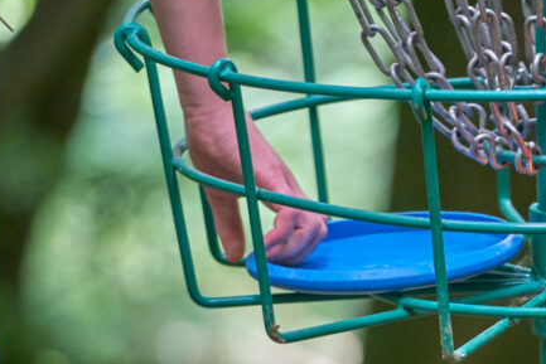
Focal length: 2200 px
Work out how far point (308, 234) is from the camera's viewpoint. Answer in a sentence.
It's about 5.9 feet away.
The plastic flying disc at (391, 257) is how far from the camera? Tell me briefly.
About 6.1 feet.
